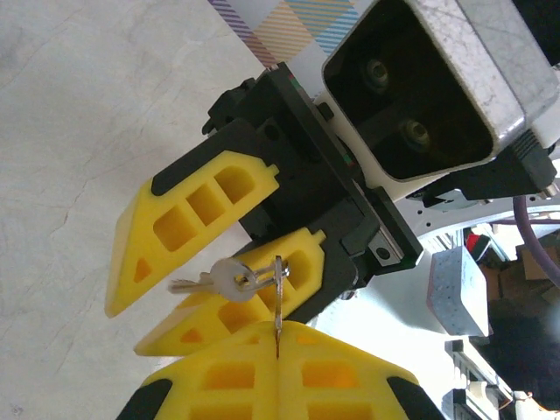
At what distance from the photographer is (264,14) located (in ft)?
2.098

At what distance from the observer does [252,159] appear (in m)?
0.112

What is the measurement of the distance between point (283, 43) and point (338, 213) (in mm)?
631

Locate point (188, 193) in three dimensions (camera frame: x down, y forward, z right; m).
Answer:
(-0.005, 0.102, -0.026)

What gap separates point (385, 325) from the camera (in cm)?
63.1

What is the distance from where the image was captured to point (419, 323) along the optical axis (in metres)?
0.721

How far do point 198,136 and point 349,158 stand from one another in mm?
367

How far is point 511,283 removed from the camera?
2.491m

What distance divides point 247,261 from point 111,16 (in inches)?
17.92

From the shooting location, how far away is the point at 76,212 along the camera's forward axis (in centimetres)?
33.3

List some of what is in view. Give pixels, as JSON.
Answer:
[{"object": "ring", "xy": [278, 302]}, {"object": "spare key", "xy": [206, 282]}]

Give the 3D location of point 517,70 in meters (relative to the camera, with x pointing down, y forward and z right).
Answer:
(-0.031, 0.074, 0.053)

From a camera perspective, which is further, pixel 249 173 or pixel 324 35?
pixel 324 35

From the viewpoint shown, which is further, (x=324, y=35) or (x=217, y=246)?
(x=324, y=35)

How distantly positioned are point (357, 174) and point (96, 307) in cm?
28.9

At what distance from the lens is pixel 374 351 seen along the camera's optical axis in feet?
1.923

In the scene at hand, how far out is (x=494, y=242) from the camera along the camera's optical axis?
48.01 inches

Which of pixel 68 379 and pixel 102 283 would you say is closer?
pixel 68 379
